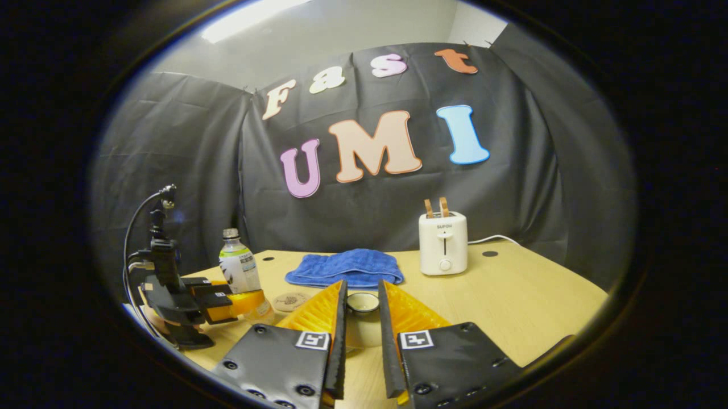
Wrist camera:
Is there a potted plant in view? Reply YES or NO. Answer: NO.
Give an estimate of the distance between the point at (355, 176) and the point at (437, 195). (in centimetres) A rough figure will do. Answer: 39
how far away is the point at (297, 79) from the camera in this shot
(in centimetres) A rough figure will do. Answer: 99
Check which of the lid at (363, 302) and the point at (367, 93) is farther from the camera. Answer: point at (367, 93)
